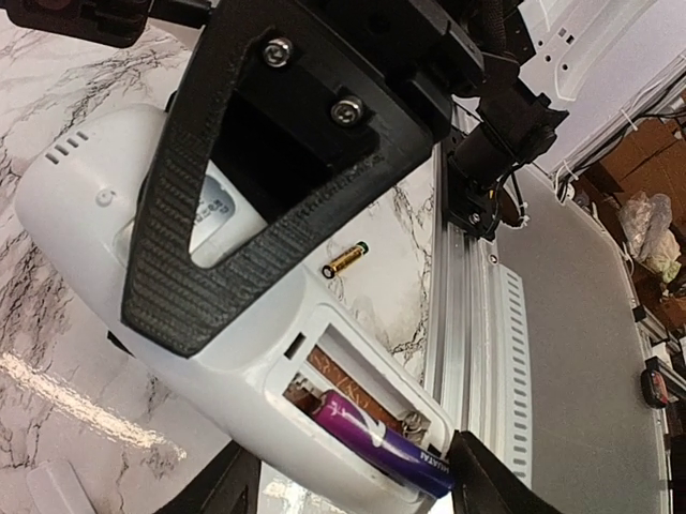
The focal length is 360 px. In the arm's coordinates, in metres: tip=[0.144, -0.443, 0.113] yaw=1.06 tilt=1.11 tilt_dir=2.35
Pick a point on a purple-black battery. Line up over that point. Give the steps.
Purple-black battery: pixel (381, 441)
Going straight down, the gripper lands at: (353, 452)
Gap right in the image ≈ -0.002 m
Gap up in the image ≈ 0.000 m
Image right, in the arm's axes = (cos(yaw), sin(yaw)) = (cos(1.06), sin(1.06)) = (0.489, 0.872)
Image up, in the arm's axes = (-sin(yaw), cos(yaw)) = (-0.872, 0.489)
Move = gap right * image right + gap up * image up = -0.002 * (0.489, 0.872) + 0.000 * (-0.872, 0.489) = (-0.001, -0.002) m
New position = tip + move = (0.144, -0.443) + (-0.001, -0.002) = (0.143, -0.445) m
Length of the move = sqrt((-0.001)^2 + (-0.002)^2) = 0.002 m
Lined up before moving (within 0.02 m)? 0.002 < 0.02, so yes
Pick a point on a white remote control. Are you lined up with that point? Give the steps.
White remote control: pixel (87, 246)
Going straight down, the gripper lands at: (353, 452)
Gap right in the image ≈ -0.073 m
Gap up in the image ≈ 0.024 m
Image right, in the arm's axes = (cos(yaw), sin(yaw)) = (cos(1.06), sin(1.06)) = (0.489, 0.872)
Image up, in the arm's axes = (-sin(yaw), cos(yaw)) = (-0.872, 0.489)
Move = gap right * image right + gap up * image up = -0.073 * (0.489, 0.872) + 0.024 * (-0.872, 0.489) = (-0.057, -0.052) m
New position = tip + move = (0.144, -0.443) + (-0.057, -0.052) = (0.087, -0.495) m
Length of the move = sqrt((-0.057)^2 + (-0.052)^2) = 0.077 m
Lined up (within 0.02 m)? 0.077 >= 0.02, so no
